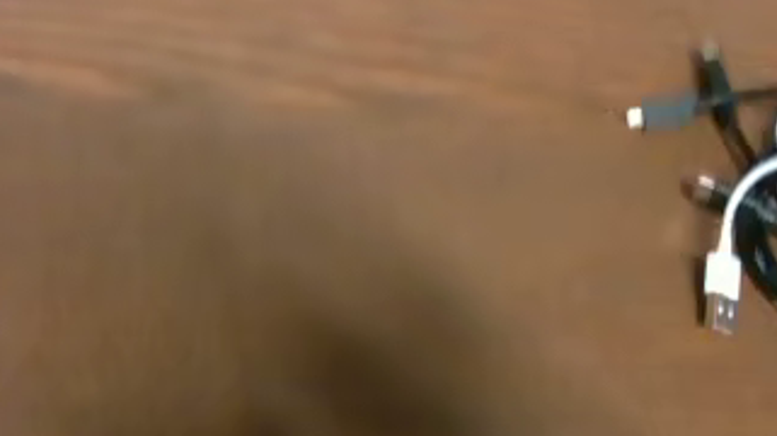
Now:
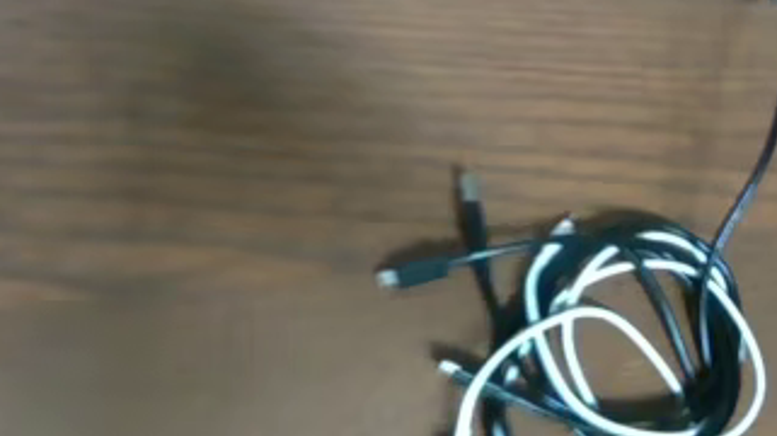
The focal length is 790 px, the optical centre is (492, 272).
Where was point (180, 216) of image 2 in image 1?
[442, 56]
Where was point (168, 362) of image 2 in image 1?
[429, 162]
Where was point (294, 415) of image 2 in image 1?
[548, 222]
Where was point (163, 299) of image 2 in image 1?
[426, 114]
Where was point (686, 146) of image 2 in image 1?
out of view
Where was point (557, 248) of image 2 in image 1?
out of view
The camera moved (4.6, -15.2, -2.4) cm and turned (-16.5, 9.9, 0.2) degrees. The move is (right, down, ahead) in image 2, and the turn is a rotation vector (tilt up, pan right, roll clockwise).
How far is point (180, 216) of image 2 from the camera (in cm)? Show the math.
Match in image 1: (442, 56)
Lens distortion: small
Corrected for the turn = (442, 56) rotated by (16.5, -9.9, -0.2) degrees = (283, -229)
Parallax in y = -229 − 216 = -445 px
Pixels from centre = -229 − 272 = -501 px
Depth = (focal length × move down − pixels from centre × move ahead) ÷ parallax = (790 × (-15.2) − (-501) × (-2.4)) ÷ (-445) = (-12008 − 1202.4) ÷ (-445) = -13210.4 ÷ (-445) = 29.7 cm
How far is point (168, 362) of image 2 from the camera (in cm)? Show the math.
Match in image 1: (429, 162)
Lens distortion: small
Corrected for the turn = (429, 162) rotated by (16.5, -9.9, -0.2) degrees = (274, -95)
Parallax in y = -95 − 362 = -457 px
Pixels from centre = -95 − 272 = -367 px
Depth = (focal length × move down − pixels from centre × move ahead) ÷ parallax = (790 × (-15.2) − (-367) × (-2.4)) ÷ (-457) = (-12008 − 880.8) ÷ (-457) = -12888.8 ÷ (-457) = 28.2 cm
